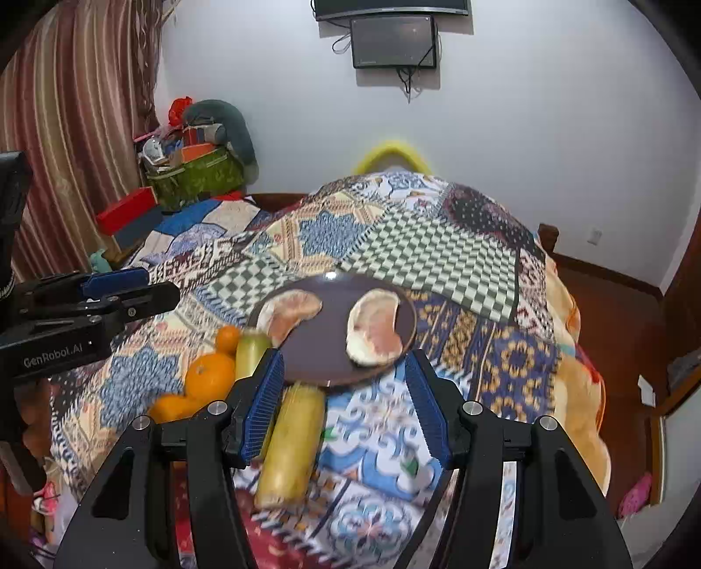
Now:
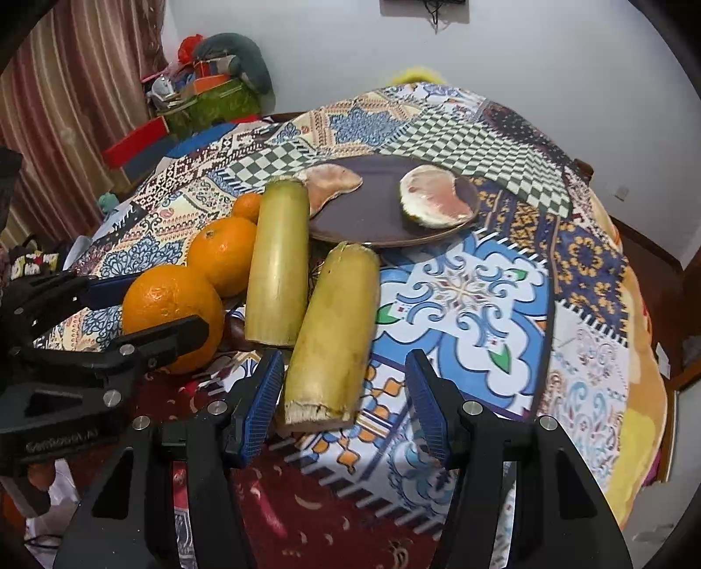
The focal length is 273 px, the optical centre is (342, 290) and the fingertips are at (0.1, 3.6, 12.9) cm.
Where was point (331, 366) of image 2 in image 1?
[286, 475]
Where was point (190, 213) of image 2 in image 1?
[181, 330]
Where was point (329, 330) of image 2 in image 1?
[285, 453]
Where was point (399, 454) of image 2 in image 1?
[334, 525]
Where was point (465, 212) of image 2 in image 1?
[397, 349]
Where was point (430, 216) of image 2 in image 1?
[366, 356]
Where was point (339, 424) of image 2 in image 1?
[295, 506]
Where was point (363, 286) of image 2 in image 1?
[309, 421]
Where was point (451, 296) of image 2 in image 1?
[378, 419]
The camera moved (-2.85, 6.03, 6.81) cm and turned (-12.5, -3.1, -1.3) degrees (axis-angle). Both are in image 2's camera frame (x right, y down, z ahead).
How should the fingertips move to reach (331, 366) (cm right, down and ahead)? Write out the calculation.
In image 1: (286, 475)
Lens distortion: too large to triangulate
Estimated depth ≈ 11.7 cm
Right of the camera = (x - centre x) · depth / focal length = (331 - 342) · 11.7 / 273 = -0.5 cm
Down from the camera = (y - centre y) · depth / focal length = (366 - 290) · 11.7 / 273 = 3.3 cm
Offset = (right, down, depth) - fingertips = (-0.5, 3.3, 11.7) - (0.1, 3.6, 12.9) = (-0.6, -0.3, -1.2) cm
Is that point where the fingertips would close? yes
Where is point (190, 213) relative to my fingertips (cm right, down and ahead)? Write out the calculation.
In image 1: (181, 330)
Lens distortion: too large to triangulate
Estimated depth ≈ 24.6 cm
Right of the camera ≈ -16.0 cm
Down from the camera ≈ -8.1 cm
Offset = (right, down, depth) - fingertips = (-16.0, -8.1, 24.6) - (0.1, 3.6, 12.9) = (-16.1, -11.7, 11.7) cm
Is that point where the fingertips would close? no
